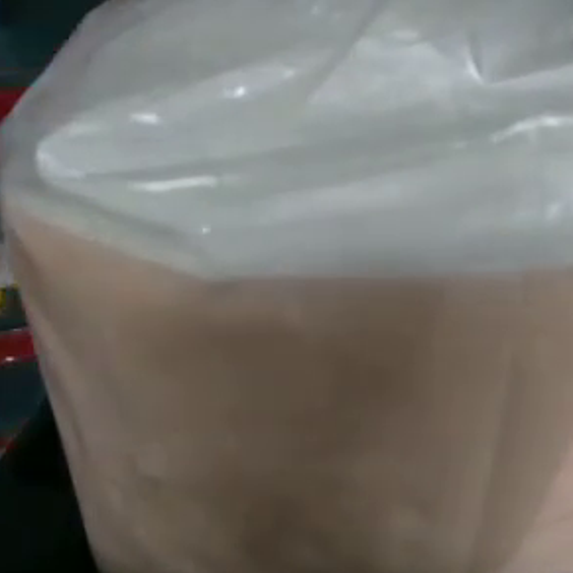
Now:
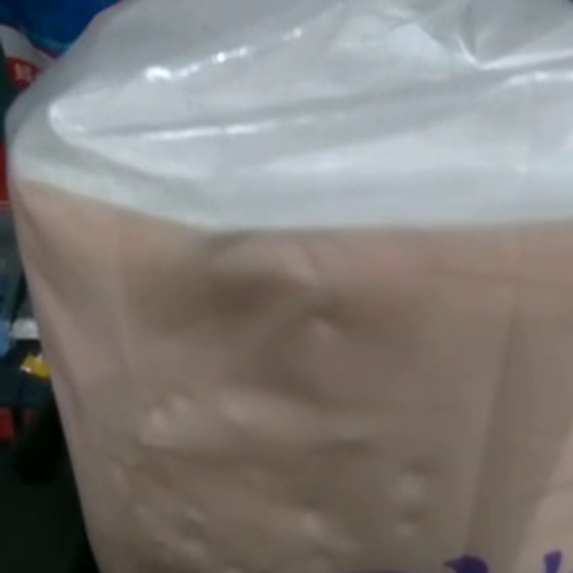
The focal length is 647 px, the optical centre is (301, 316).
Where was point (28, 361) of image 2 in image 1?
out of view
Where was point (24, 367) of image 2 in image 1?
out of view
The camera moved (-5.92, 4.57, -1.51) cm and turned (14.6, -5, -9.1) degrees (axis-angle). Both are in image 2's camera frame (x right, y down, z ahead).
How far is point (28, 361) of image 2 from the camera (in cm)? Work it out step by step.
Same point in image 1: out of view, so can't triangulate
Estimated depth ≈ 73.0 cm
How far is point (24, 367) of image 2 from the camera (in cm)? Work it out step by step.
Same point in image 1: out of view, so can't triangulate
Estimated depth ≈ 72.8 cm
